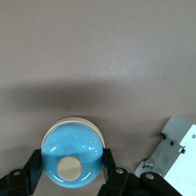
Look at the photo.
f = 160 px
The span of the blue bell at [71, 157] from edge to edge is 5.4 centimeters.
From the viewpoint of this photo, the blue bell at [71, 157] is 12.6 centimeters away.
